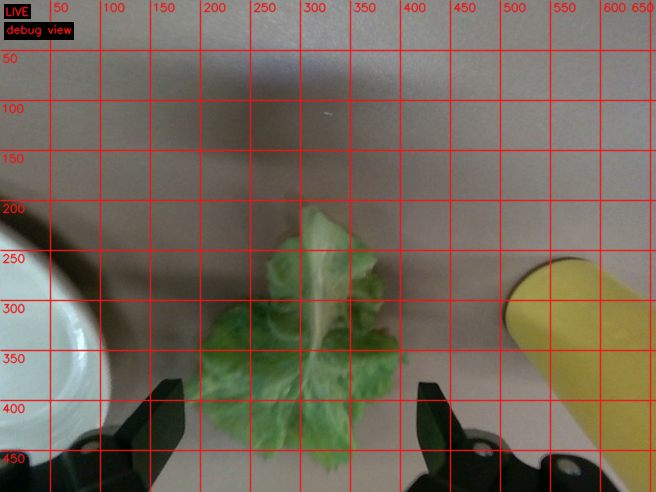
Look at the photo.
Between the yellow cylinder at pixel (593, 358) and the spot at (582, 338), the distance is 0.01 m.
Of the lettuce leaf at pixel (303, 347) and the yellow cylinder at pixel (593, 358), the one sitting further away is the lettuce leaf.
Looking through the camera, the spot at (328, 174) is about 0.19 m away.
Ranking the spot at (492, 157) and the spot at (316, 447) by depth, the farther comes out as the spot at (316, 447).
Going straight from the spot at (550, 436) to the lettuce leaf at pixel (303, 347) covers 0.20 m.
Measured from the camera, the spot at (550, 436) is 0.28 m away.
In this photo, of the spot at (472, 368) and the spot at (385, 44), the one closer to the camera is the spot at (385, 44).
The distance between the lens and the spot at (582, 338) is 0.18 m.
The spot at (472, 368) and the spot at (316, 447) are 0.11 m apart.
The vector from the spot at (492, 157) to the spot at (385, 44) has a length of 0.07 m.
